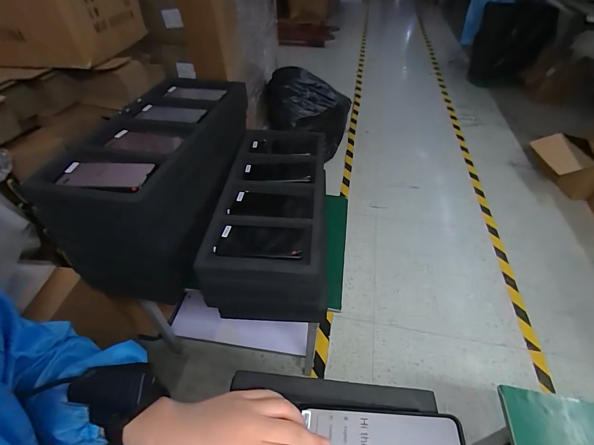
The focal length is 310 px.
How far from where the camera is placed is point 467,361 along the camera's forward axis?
1.076 metres

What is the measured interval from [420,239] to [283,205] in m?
1.084

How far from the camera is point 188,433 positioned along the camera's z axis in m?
0.271

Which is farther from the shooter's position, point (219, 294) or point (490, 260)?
point (490, 260)

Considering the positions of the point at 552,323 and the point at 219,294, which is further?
the point at 552,323

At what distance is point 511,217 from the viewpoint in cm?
158.2

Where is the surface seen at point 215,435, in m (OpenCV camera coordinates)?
(-0.071, 0.187, 0.273)

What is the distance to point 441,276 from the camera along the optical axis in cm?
137.4

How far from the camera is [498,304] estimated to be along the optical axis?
1.252 meters

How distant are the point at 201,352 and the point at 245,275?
0.748 m

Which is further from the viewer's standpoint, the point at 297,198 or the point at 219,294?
the point at 297,198

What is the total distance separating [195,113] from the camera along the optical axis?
72.0cm

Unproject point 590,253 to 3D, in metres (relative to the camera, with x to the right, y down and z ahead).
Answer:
(1.357, 0.145, 1.437)

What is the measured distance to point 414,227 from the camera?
158.0 cm

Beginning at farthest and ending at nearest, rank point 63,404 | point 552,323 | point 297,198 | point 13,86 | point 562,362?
1. point 552,323
2. point 562,362
3. point 13,86
4. point 297,198
5. point 63,404

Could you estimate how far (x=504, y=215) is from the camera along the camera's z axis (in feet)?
5.254

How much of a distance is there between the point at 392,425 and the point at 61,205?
582 millimetres

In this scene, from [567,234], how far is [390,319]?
39.11 inches

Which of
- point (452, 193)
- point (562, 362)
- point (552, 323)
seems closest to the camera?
point (562, 362)

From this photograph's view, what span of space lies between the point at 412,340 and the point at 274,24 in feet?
7.065

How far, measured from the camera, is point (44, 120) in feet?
2.859

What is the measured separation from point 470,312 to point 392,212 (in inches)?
23.92

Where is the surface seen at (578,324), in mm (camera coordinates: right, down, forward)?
(1099, 399, 1214)
